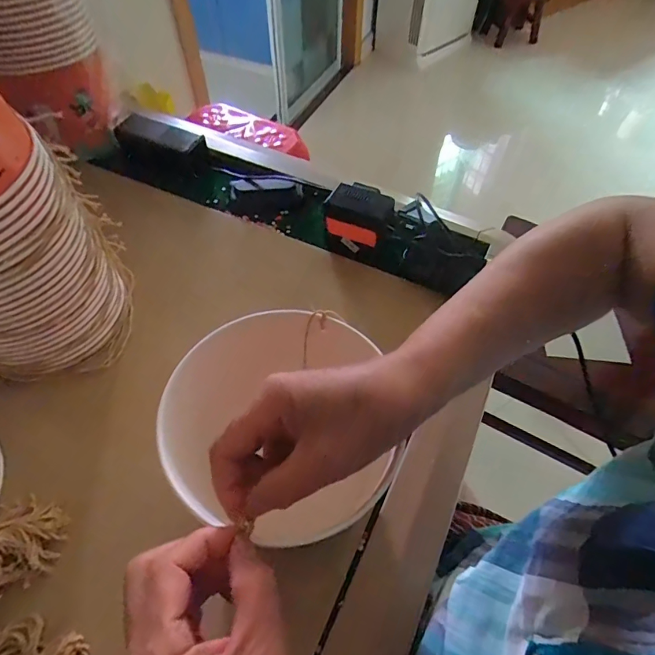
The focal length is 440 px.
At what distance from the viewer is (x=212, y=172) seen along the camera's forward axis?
61.7cm

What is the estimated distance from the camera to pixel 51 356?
1.455ft

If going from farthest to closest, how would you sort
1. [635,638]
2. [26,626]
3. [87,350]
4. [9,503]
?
[87,350]
[9,503]
[26,626]
[635,638]

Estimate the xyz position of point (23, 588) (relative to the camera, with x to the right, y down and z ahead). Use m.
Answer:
(-0.237, 0.203, 0.341)

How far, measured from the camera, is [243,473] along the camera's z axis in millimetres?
247

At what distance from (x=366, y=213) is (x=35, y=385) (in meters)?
0.397

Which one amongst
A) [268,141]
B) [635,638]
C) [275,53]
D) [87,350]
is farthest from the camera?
[275,53]

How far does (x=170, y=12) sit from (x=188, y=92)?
0.223m

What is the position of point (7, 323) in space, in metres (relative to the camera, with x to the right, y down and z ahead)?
(-0.287, -0.004, 0.394)

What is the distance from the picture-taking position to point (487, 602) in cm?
30.9

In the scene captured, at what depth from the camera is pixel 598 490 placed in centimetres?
30.3

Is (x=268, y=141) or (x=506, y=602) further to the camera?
(x=268, y=141)

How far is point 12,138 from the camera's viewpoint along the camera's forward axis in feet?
1.118

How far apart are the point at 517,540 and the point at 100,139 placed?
0.738m

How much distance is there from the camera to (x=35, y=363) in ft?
1.441

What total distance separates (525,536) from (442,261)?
0.314 metres

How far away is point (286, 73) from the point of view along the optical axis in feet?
7.037

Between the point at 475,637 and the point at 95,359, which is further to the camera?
the point at 95,359

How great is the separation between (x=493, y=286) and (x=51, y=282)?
0.373 metres

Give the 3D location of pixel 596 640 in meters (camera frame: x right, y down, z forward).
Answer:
(0.143, 0.166, 0.233)

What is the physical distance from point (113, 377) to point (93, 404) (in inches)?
1.29

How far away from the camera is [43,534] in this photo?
359mm

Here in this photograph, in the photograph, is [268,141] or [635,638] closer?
[635,638]
